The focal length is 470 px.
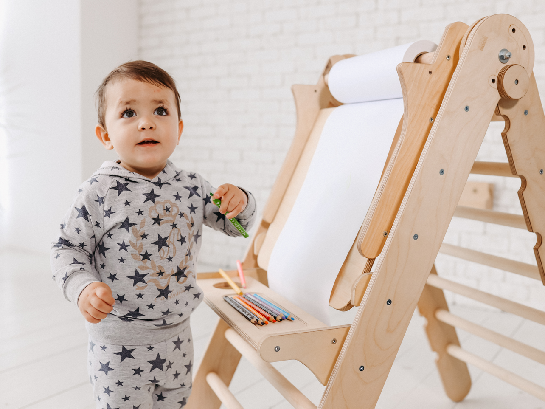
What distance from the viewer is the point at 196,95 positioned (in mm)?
3200

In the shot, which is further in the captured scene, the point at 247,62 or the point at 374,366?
the point at 247,62

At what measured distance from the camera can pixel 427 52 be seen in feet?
3.14

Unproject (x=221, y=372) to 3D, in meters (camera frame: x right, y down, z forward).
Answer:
(-0.14, 0.46, 1.30)

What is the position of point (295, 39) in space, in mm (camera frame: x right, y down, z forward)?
(135, -958, 2762)

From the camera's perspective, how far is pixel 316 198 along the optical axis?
3.77ft

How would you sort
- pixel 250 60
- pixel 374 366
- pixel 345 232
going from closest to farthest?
pixel 374 366, pixel 345 232, pixel 250 60

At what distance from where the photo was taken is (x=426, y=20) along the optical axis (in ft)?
7.74

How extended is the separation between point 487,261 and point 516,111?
0.46m

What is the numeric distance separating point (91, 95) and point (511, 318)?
9.18 ft

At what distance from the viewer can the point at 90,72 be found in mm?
3092

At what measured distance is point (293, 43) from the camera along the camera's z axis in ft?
9.09

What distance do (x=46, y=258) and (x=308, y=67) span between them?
2207mm

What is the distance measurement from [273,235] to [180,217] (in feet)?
1.24

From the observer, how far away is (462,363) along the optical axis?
4.94ft

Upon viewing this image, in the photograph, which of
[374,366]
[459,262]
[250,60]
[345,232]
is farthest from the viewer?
[250,60]

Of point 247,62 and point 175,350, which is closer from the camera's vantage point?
point 175,350

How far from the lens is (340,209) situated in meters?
1.06

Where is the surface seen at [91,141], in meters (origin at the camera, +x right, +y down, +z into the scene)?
(-1.18, -0.41, 3.14)

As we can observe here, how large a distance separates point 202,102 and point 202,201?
7.54 feet

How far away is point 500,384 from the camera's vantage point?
163cm

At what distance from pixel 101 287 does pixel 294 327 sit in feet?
1.18
